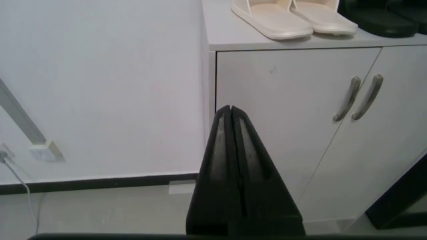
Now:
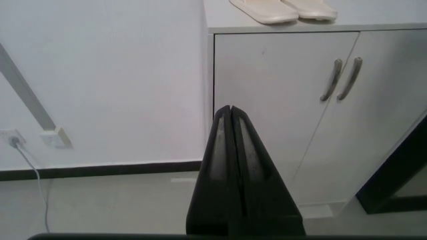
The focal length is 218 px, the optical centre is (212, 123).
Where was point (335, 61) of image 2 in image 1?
[352, 79]
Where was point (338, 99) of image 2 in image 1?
[353, 118]
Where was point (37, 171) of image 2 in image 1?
[27, 185]
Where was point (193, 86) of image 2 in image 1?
[192, 97]
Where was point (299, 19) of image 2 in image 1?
[313, 33]
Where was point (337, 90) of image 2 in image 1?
[352, 109]
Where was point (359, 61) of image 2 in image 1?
[380, 79]
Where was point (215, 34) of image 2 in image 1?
[217, 51]
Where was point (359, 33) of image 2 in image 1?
[381, 48]
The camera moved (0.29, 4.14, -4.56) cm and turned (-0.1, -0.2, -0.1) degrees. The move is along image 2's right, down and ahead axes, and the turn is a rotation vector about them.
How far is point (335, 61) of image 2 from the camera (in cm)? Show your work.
Same point in image 1: (352, 79)
Lens distortion: small
With the camera's turn undone = (352, 79) rotated by (0.1, 0.2, 0.1) degrees = (353, 79)
Disparity in x = 353 - 335 = 18 px
Pixels from centre = 353 - 212 = 141 px
Depth = (focal length × move right - pixels from centre × move ahead) / disparity = (218 × 0.29 - 141 × (-4.56)) / 18 = (63.22 - (-642.96)) / 18 = 706.18 / 18 = 39.2 cm
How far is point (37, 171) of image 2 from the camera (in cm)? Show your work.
Same point in image 1: (27, 185)
Lens distortion: small
With the camera's turn undone = (27, 185) rotated by (0.1, 0.2, 0.1) degrees = (28, 184)
Disparity in y = 184 - 171 = 13 px
Pixels from centre = 184 - 123 = 61 px
Depth = (focal length × move down - pixels from centre × move ahead) / disparity = (218 × 4.14 - 61 × (-4.56)) / 13 = (902.52 - (-278.16)) / 13 = 1180.68 / 13 = 90.8 cm
